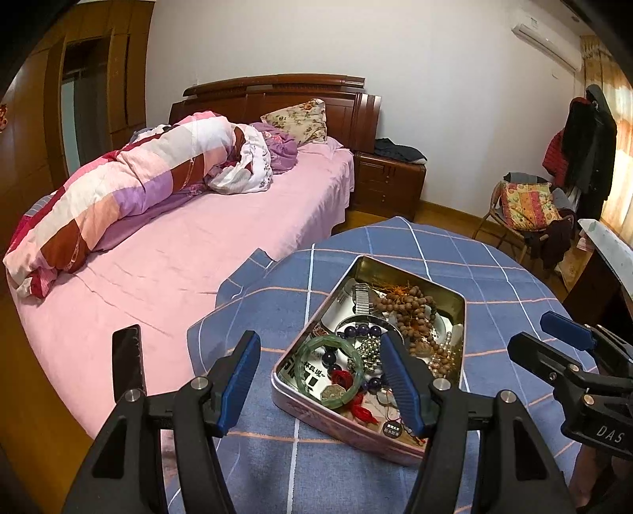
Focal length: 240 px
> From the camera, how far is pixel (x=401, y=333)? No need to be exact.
It's about 24 cm away.
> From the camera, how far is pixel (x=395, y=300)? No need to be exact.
It's about 26 cm away.
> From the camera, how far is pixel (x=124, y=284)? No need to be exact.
It's about 46 cm away.
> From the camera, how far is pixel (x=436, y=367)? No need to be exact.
It's about 22 cm away.
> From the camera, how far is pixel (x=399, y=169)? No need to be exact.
It's about 155 cm away.
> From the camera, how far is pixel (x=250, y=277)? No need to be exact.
It's about 51 cm away.
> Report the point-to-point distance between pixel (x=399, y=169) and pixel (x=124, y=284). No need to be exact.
Around 169 cm.
